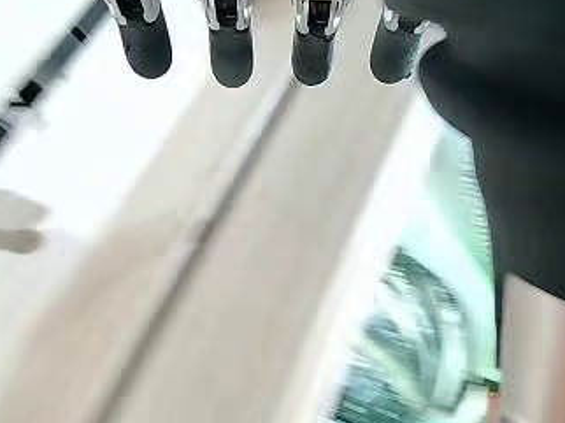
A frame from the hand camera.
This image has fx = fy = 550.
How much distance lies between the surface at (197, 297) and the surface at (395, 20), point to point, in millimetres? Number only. 108
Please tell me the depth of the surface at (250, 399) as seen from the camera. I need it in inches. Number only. 6.1
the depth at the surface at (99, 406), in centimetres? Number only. 17.8
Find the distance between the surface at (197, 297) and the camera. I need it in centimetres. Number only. 18.8
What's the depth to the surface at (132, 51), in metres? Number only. 0.155
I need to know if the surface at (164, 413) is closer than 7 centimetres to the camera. no
